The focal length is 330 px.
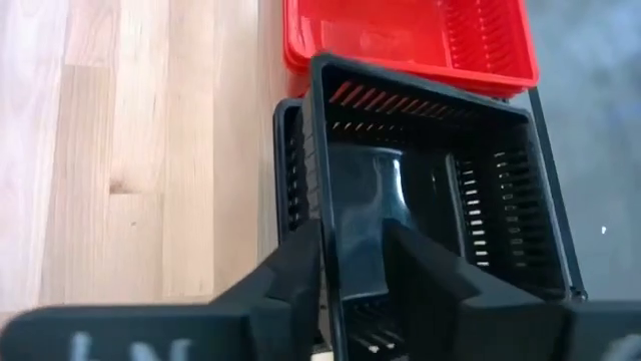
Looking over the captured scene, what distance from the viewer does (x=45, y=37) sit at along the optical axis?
1.020ft

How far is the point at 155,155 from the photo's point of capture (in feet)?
1.051

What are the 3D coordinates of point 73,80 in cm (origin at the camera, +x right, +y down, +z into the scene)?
(-23.8, -9.8, 31.1)

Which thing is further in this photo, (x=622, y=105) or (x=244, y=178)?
(x=622, y=105)

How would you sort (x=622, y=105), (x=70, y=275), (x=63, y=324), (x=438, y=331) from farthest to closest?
(x=622, y=105)
(x=70, y=275)
(x=438, y=331)
(x=63, y=324)

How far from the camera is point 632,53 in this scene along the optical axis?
5.884 feet

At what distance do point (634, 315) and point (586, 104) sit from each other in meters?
2.038

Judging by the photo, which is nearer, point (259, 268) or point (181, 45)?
point (259, 268)

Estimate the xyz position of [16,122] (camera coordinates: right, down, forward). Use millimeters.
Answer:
(-274, -53, 290)

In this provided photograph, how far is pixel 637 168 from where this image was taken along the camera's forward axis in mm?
1595

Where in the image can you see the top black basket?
[421,191]

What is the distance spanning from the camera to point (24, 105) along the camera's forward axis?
0.295 metres

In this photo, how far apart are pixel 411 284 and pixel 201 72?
34.2cm

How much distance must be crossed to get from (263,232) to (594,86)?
6.580 feet

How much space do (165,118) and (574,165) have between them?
1751mm

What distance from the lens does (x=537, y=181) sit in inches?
7.26

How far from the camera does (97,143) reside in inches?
12.06

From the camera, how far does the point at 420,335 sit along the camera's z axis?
7.4 cm
